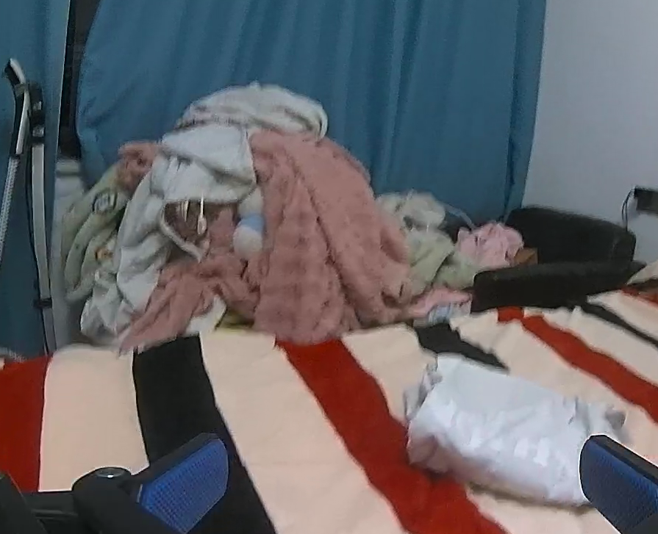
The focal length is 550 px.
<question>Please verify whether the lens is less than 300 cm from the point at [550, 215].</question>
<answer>Yes.</answer>
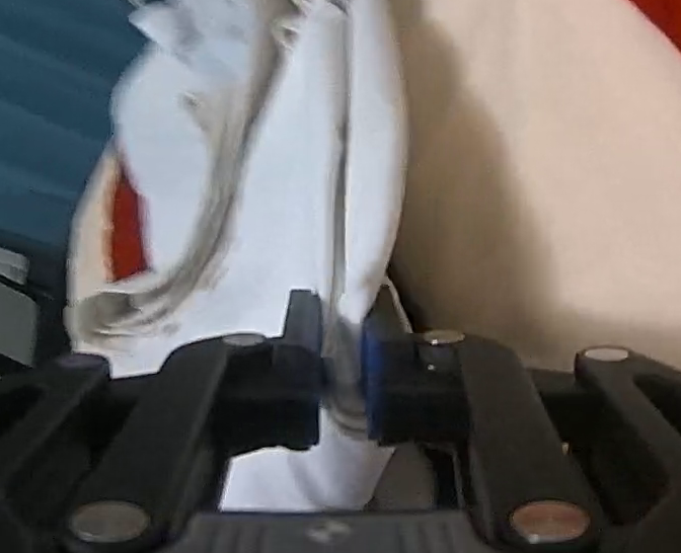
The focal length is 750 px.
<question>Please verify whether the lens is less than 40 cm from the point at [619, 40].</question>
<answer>Yes.</answer>
